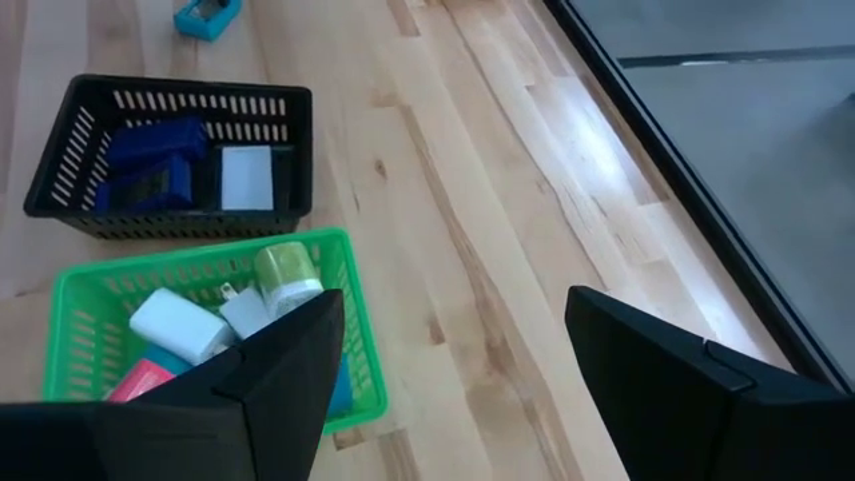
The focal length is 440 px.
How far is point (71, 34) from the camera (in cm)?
37.4
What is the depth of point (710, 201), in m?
0.40
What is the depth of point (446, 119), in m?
0.41
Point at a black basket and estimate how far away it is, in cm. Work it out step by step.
Position in the image: (254, 114)
Edges: (165, 236), (175, 80)
Span in pixels = sqrt((175 - 165)**2 + (236 - 80)**2) = 156 px
True span ~ 11.1 cm
Distance from the camera = focal length * true span / span in pixels = 440 * 11.1 / 156 = 31.3 cm
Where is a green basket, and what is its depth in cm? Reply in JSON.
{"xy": [96, 348], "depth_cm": 23.6}
